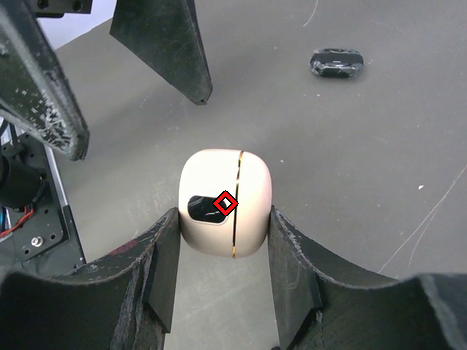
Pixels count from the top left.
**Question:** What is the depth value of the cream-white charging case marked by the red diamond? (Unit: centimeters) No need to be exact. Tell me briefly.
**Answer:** Around 13 cm.

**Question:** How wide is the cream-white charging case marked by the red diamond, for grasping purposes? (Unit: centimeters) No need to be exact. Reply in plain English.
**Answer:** The cream-white charging case marked by the red diamond: about 4 cm.

